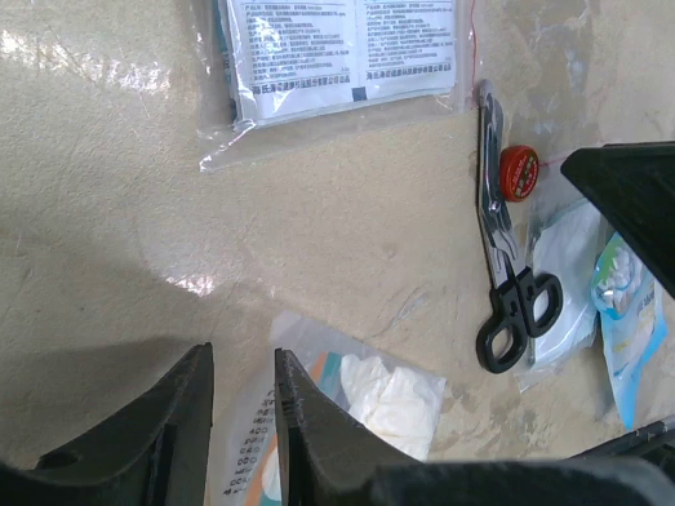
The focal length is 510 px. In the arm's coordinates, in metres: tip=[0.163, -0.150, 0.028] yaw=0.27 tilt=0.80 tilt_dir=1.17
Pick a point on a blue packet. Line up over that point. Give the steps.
Blue packet: at (627, 294)
Going straight down, the gripper lands at: (212, 336)
Error right in the image ~ 0.268 m
Error up in the image ~ -0.023 m (as if seen from straight overhead; perspective puts the point's pixel above the landing spot)
Image right, in the arm's axes = (cos(yaw), sin(yaw)) = (cos(0.27), sin(0.27)) = (0.964, 0.267)
Image up, in the arm's axes = (-sin(yaw), cos(yaw)) = (-0.267, 0.964)
Move = error right * image right + error up * image up = 0.268 * (0.964, 0.267) + (-0.023) * (-0.267, 0.964) = (0.264, 0.049) m
Target = tip + move = (0.163, -0.150) + (0.264, 0.049) = (0.427, -0.101) m
Length of the move = sqrt(0.264**2 + 0.049**2) = 0.269 m
Already lined up (within 0.02 m)? 0.269 >= 0.02, so no
